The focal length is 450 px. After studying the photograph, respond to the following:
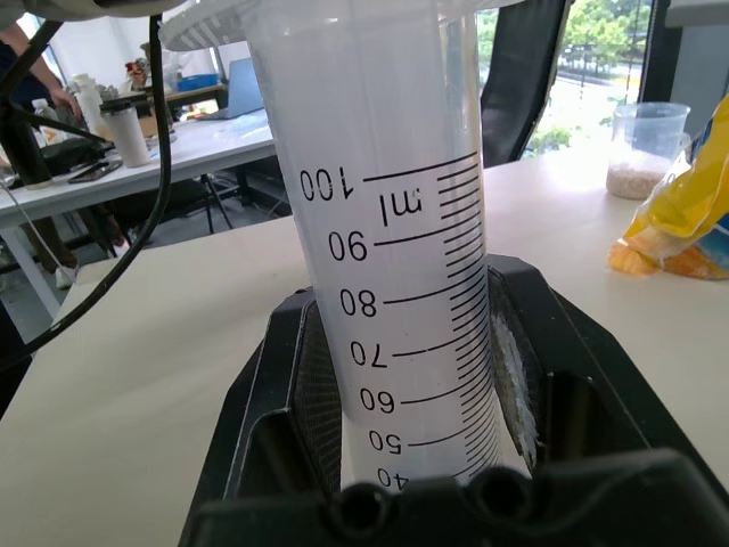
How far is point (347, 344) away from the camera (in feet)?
0.26

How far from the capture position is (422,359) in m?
0.08

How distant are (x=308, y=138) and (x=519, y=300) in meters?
0.04

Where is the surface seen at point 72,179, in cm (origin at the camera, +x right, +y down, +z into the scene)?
(-68.3, -22.2, 105.8)

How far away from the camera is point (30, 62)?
221mm

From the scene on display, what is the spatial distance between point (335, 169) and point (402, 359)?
3.3 cm

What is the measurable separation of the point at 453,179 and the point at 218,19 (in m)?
0.04

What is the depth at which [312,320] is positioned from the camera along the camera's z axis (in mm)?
80

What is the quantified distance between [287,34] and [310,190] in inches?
0.87

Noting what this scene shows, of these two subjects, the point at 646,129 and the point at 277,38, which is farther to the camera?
the point at 646,129

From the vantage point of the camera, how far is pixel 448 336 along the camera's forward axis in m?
0.07

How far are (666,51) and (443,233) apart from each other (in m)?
0.93

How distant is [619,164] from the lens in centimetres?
49.2

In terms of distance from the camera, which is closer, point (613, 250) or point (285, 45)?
point (285, 45)

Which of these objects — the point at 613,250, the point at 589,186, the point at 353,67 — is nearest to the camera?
the point at 353,67

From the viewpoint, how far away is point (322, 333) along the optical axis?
8.3cm

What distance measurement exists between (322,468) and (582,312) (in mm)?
46

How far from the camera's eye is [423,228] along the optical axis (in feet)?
0.22

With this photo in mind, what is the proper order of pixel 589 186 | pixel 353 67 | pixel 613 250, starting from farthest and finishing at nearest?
pixel 589 186 → pixel 613 250 → pixel 353 67

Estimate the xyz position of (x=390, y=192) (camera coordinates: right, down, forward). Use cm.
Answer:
(0.4, -1.2, 6.5)

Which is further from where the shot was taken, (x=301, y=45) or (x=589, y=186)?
(x=589, y=186)

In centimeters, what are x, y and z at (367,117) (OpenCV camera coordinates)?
(0.1, -2.2, 6.3)

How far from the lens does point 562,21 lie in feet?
2.64
